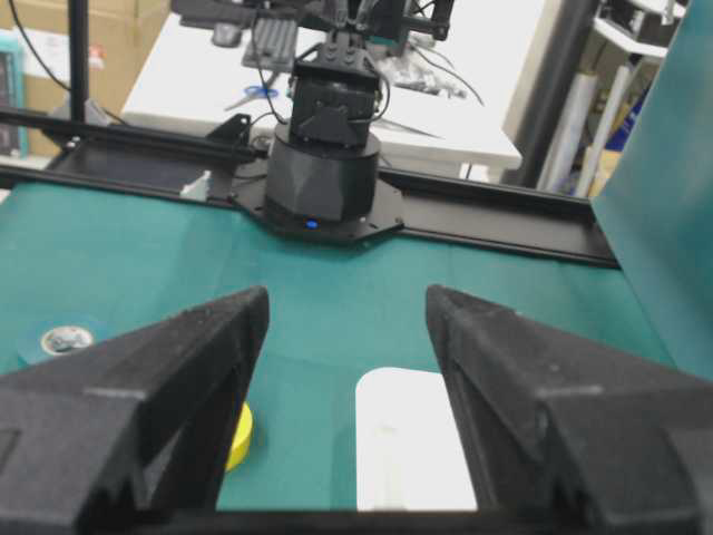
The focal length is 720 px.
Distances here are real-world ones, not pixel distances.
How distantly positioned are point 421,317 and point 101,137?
50.0 centimetres

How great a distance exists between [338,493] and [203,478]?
386mm

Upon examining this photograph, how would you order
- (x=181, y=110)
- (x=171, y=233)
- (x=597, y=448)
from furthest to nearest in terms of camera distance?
(x=181, y=110)
(x=171, y=233)
(x=597, y=448)

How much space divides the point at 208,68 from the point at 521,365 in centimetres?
148.2

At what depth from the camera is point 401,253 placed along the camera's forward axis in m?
0.806

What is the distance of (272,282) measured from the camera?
70.7cm

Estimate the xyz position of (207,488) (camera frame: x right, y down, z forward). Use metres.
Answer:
(-0.024, 0.035, 0.119)

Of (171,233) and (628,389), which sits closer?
(628,389)

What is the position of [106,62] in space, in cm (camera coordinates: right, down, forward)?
(-83.1, -72.7, 245.1)

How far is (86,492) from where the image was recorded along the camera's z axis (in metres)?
0.079

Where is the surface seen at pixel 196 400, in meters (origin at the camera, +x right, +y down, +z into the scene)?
(-0.024, 0.019, 0.111)

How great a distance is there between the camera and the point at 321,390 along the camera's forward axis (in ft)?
1.897

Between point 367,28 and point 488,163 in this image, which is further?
point 488,163

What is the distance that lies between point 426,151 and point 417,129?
0.086 meters

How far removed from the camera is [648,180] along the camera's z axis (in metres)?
0.839

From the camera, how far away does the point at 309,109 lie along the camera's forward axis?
78.0 cm

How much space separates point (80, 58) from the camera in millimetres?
901

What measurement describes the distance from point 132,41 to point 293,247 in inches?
76.02

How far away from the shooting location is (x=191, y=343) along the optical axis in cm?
11.0

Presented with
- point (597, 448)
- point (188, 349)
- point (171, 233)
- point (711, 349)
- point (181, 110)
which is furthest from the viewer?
point (181, 110)

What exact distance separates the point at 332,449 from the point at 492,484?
417mm

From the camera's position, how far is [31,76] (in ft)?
8.623

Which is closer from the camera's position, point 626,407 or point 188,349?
point 626,407
